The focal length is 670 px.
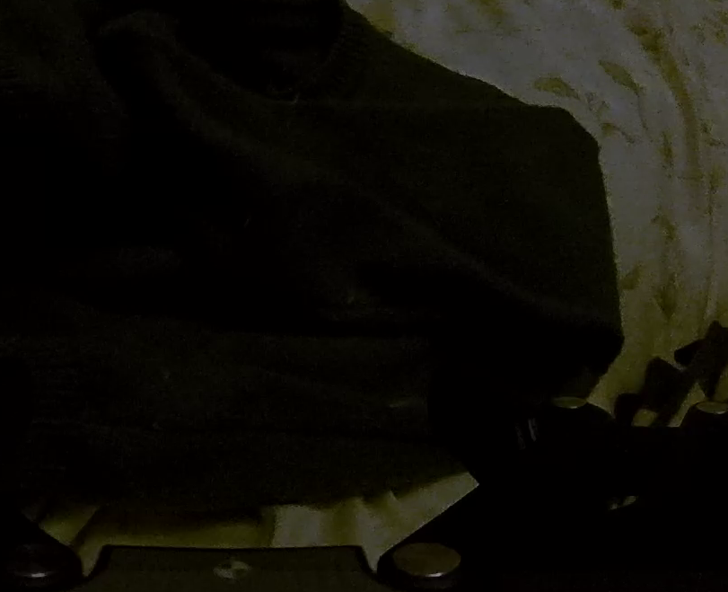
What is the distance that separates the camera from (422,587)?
0.198 ft

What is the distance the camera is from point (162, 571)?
5.8cm

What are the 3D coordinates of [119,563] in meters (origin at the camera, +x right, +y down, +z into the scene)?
(-0.022, 0.027, 0.059)

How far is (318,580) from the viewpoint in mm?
60

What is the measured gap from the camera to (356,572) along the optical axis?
0.06m

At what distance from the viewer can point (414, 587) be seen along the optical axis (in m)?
0.06

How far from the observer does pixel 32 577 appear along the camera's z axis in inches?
2.10

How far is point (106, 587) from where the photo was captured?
0.180 feet

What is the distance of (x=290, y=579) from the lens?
0.06 m

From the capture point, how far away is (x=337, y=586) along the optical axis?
5.9cm
